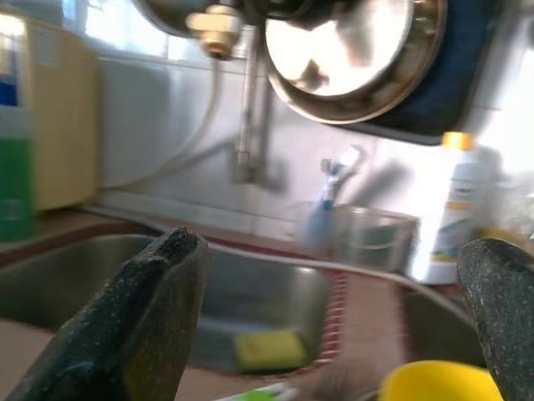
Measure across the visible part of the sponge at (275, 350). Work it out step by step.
Real size ~ 10.5 cm
Endpoints: (236, 353), (304, 348)
Size in pixels = sqrt((304 - 236)**2 + (353 - 348)**2) = 68 px
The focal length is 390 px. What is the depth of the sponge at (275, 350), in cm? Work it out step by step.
Depth = focal length * real size / size in pixels = 390 * 10.5 / 68 = 60.2 cm
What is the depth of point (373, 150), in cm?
65.4
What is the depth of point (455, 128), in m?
0.591
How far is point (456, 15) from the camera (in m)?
0.541
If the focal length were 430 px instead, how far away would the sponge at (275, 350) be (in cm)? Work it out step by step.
Depth = focal length * real size / size in pixels = 430 * 10.5 / 68 = 66.4 cm
